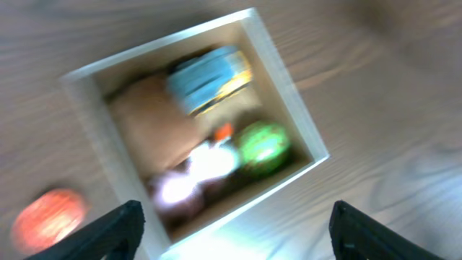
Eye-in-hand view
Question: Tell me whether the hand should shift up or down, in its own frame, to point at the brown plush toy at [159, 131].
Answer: Down

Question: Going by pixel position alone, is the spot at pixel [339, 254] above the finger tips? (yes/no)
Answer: No

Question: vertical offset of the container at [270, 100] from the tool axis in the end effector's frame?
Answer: 0.8 inches down

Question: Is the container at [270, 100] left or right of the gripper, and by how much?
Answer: 1.8 inches right

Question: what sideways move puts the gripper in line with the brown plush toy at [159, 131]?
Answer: 2.9 inches left

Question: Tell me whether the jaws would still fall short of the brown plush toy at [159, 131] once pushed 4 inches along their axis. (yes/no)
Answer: Yes

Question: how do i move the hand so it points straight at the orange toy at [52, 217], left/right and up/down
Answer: 7.8 inches left, 5.0 inches down

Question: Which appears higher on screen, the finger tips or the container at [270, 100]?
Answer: The container at [270, 100]

